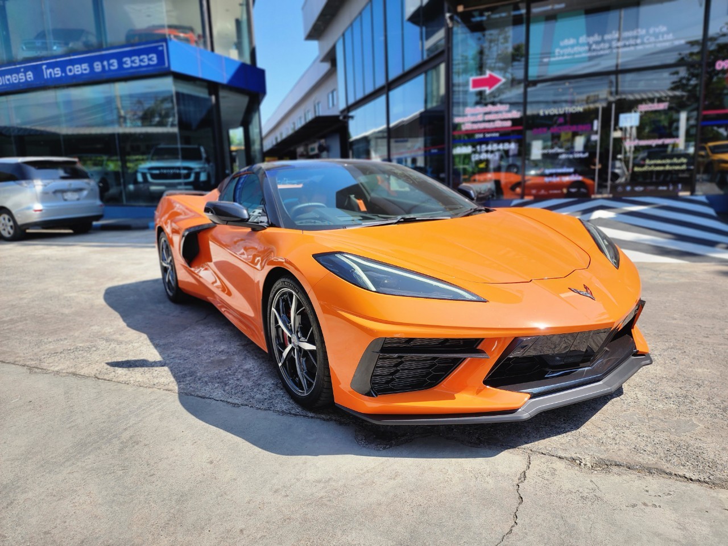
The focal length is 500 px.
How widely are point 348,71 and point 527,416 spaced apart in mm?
20443

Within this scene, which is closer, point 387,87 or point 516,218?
point 516,218

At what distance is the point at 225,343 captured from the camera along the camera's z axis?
11.8 feet

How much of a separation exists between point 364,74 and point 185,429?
1788cm

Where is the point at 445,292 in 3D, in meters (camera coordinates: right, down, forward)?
(0.33, 0.08, 2.04)

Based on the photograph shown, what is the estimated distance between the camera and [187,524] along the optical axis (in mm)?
1723

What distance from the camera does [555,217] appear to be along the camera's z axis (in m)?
3.27

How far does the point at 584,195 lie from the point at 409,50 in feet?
22.0

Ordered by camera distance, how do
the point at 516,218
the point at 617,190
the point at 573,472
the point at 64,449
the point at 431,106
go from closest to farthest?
the point at 573,472 < the point at 64,449 < the point at 516,218 < the point at 617,190 < the point at 431,106

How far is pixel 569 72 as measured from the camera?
1079 cm

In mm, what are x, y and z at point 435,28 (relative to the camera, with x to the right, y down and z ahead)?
(1778, -6084, 12414)

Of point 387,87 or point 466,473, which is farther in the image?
point 387,87

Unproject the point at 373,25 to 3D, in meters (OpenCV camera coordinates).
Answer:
(0.32, -8.40, 16.91)

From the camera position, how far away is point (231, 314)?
343 cm

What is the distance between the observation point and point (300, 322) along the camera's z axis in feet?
8.21

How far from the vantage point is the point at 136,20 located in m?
14.0

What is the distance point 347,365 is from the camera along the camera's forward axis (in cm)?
213

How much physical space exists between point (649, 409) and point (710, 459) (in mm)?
422

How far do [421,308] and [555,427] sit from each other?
865 mm

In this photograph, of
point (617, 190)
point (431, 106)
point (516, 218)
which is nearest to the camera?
point (516, 218)

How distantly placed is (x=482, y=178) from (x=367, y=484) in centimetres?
1063

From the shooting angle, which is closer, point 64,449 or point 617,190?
point 64,449

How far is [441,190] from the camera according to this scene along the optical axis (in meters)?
3.63
